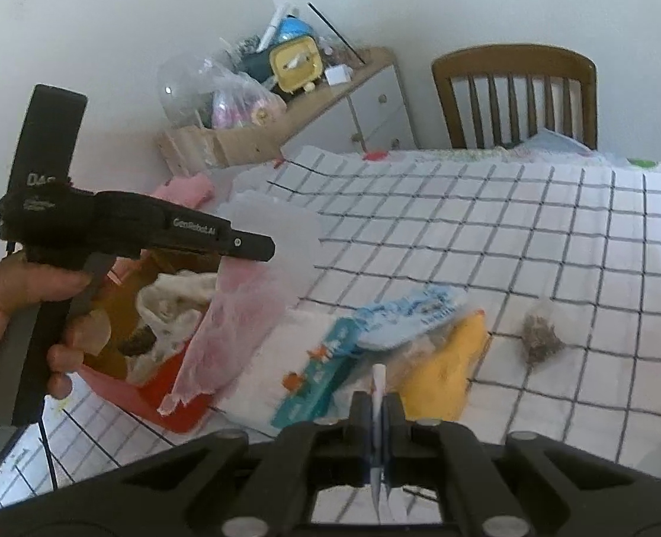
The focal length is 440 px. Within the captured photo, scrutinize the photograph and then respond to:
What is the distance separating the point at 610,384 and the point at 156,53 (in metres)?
1.108

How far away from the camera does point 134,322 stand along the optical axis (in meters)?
0.502

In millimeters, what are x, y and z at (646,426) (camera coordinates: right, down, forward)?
(198, 98, 214)

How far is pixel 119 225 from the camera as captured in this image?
20.6 centimetres

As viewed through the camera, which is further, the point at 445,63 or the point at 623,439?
the point at 445,63

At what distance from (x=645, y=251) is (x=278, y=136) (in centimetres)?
67.1

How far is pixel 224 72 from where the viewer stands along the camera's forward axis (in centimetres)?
83.9

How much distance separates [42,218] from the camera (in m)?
0.189

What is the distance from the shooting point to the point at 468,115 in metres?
1.152

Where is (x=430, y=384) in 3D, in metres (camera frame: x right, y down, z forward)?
(0.063, 0.073, 0.267)

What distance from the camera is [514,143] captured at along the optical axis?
3.402ft

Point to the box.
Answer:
[144, 396]

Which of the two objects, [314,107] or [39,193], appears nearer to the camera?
[39,193]

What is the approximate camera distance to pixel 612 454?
21.1cm

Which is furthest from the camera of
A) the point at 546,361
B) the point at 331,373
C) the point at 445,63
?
the point at 445,63

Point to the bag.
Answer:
[245,310]

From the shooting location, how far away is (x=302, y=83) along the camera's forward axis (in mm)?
1073

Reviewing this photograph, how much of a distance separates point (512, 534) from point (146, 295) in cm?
38.0

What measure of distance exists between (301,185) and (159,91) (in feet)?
1.596
